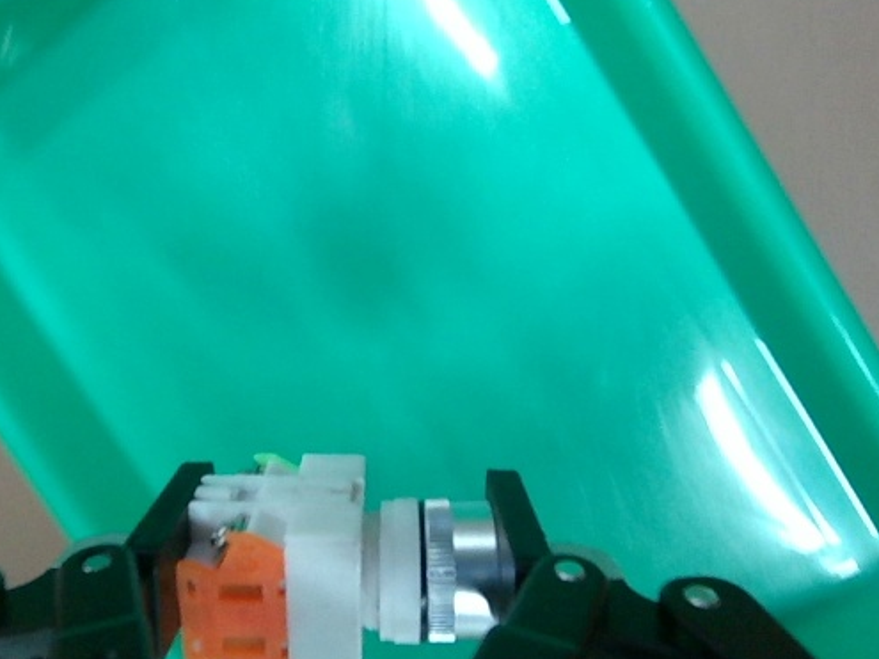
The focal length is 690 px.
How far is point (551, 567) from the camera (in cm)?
11.4
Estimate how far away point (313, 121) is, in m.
0.223
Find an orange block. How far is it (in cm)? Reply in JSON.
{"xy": [235, 617], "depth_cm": 12.7}
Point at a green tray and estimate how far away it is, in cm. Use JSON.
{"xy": [318, 141], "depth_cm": 22.4}
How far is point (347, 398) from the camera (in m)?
0.239
